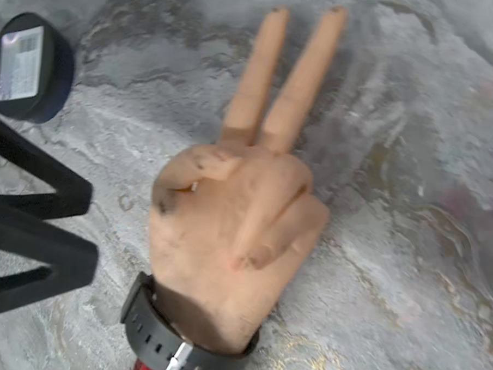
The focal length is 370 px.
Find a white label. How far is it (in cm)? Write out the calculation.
Position in the image: (24, 43)
Opposite edges: (16, 99), (22, 30)
Apparent size = sqrt((22 - 16)^2 + (99 - 30)^2) = 69 px
Physical size ≈ 5.3 cm
Depth = focal length * physical size / apparent size = 370 * 5.3 / 69 = 28.4 cm
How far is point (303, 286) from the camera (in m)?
0.219
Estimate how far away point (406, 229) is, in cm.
20.0
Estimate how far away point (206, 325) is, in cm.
18.5
